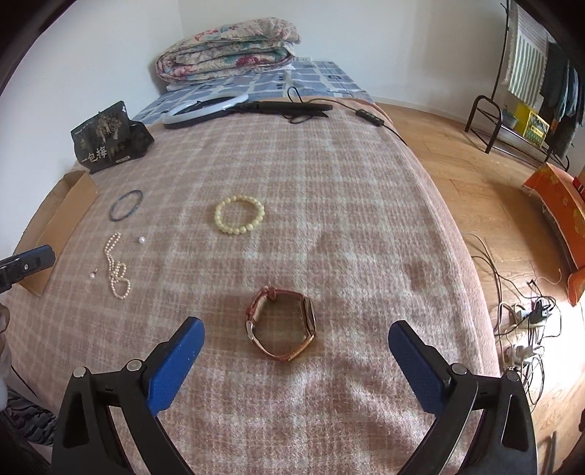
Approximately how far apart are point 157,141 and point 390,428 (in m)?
0.635

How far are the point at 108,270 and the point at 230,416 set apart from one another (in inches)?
9.18

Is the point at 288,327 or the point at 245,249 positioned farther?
the point at 245,249

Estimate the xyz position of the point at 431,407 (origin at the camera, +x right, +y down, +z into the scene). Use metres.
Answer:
(0.051, 0.057, 0.057)

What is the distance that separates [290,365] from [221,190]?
230 mm

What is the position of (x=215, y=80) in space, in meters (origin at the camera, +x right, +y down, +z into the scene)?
(-0.396, -0.881, 0.838)

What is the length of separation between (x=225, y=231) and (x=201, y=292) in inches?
2.91

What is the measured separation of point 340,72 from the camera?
825 millimetres

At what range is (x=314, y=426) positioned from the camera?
136mm

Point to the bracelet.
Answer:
(240,214)

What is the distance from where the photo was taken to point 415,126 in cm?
112.1

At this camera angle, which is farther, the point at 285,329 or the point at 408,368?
the point at 285,329

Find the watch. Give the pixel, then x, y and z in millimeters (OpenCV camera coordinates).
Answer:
(281, 323), at (-11, 59, 186)

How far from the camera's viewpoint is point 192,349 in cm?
9.2

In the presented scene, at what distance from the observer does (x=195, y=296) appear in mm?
200

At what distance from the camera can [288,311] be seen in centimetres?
19.1

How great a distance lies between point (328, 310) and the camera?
0.189 m

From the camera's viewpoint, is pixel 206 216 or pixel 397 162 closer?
pixel 206 216

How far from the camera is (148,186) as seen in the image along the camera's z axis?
310mm
